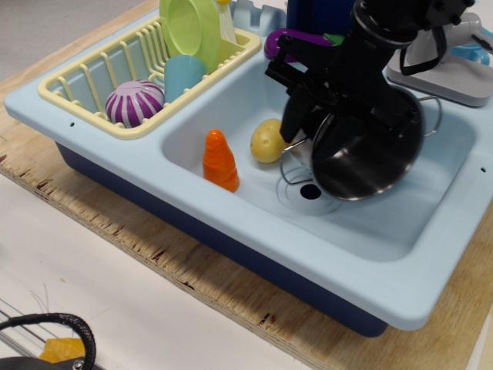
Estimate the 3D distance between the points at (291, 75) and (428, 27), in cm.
9.2
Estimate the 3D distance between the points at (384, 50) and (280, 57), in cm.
7.1
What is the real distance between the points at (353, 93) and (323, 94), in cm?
2.5
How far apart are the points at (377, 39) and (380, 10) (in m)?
0.01
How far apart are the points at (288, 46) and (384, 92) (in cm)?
6.7
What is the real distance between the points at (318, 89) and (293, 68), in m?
0.02
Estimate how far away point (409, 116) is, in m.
0.29
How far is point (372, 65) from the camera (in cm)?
27.4
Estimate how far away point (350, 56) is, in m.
0.28
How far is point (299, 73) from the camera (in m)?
0.31
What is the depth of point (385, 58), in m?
0.27
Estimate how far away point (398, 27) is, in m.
0.25
